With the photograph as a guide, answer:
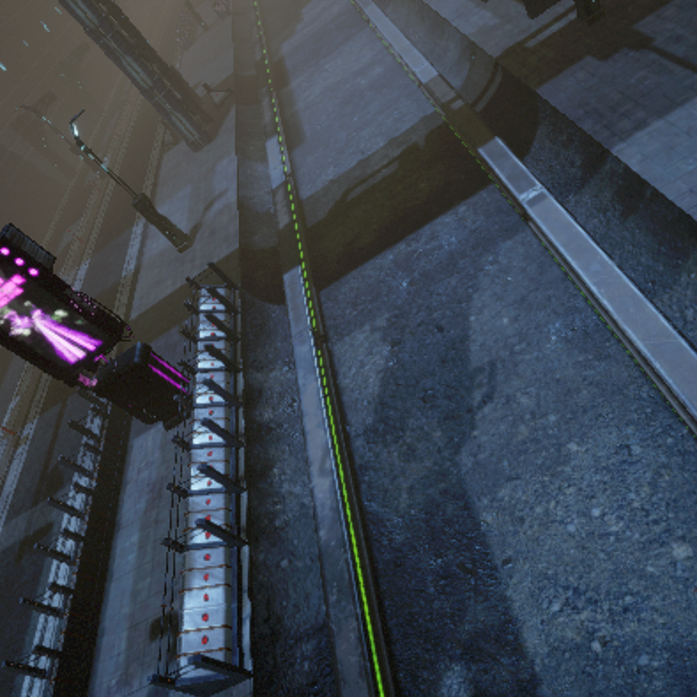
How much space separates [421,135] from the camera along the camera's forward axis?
18.9 meters

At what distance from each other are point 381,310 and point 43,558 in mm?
10697

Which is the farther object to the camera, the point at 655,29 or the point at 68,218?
the point at 68,218

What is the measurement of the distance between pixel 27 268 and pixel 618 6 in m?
16.2

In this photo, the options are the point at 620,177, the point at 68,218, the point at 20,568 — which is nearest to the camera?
the point at 620,177

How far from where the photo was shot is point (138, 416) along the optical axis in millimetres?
14435

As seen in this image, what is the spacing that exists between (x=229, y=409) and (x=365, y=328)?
3994mm

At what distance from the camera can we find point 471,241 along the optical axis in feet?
47.2

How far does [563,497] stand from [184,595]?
6821 mm

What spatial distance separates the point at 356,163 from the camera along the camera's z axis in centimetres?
2026

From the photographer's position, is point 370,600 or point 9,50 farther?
point 9,50

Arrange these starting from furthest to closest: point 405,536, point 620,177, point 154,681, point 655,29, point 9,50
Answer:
point 9,50 > point 655,29 > point 620,177 > point 405,536 > point 154,681

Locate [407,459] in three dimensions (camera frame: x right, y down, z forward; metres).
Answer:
(1.22, 2.23, 11.65)

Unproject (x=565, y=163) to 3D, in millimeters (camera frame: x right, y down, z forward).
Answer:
(5314, -4543, 13615)

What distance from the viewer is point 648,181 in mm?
10866

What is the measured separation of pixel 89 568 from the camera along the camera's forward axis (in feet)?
41.8

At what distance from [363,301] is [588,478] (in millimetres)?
7757

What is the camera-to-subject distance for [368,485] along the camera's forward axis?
11807 millimetres

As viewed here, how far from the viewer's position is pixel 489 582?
9370mm

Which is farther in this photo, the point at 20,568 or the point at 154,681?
the point at 20,568

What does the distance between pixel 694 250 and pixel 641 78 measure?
5277 millimetres

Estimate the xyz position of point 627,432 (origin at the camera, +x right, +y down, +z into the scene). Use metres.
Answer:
(4.67, 1.39, 9.49)

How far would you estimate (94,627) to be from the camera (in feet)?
39.8
